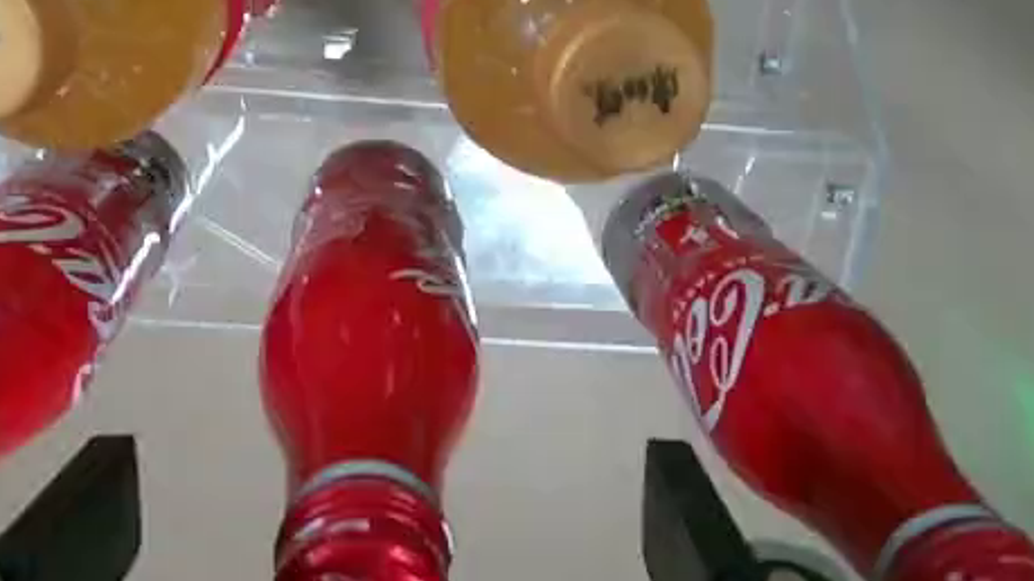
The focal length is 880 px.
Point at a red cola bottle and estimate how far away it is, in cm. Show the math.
Position in the image: (807, 395)
Endpoints: (770, 501), (919, 381)
Apparent span = √((919 − 770)² + (501 − 381)²) = 191 px
Physical span ≈ 4.2 cm
Distance from the camera = focal length × physical span / apparent span = 880 × 4.2 / 191 = 19.4 cm
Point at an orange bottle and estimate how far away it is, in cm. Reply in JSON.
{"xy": [566, 28], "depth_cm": 15.5}
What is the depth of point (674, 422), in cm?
51.6
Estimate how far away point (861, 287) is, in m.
0.499
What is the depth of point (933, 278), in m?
0.499
